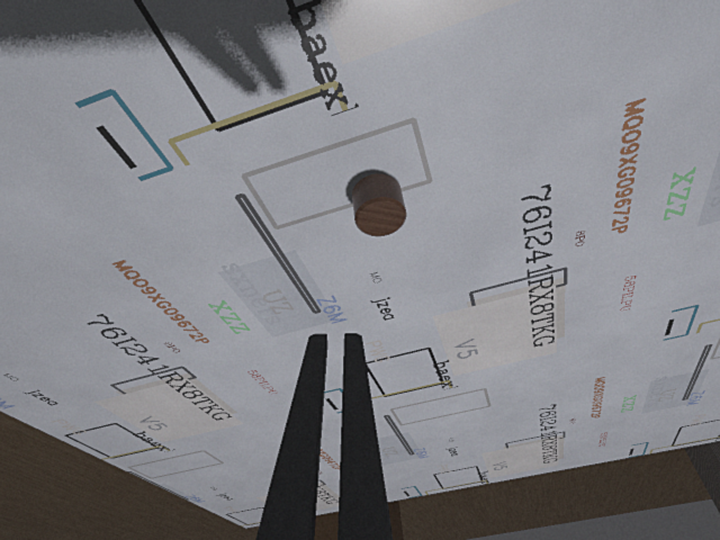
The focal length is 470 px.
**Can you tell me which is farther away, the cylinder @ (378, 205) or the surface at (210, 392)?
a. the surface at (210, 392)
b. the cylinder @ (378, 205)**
a.

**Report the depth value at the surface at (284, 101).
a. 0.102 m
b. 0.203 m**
b.

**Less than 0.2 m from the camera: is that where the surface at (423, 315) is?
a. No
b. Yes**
a.

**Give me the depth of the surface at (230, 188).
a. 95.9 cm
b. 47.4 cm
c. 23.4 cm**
c.

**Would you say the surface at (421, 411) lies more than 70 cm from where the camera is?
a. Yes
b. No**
b.

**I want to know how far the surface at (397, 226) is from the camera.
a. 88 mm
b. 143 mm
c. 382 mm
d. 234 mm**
d.

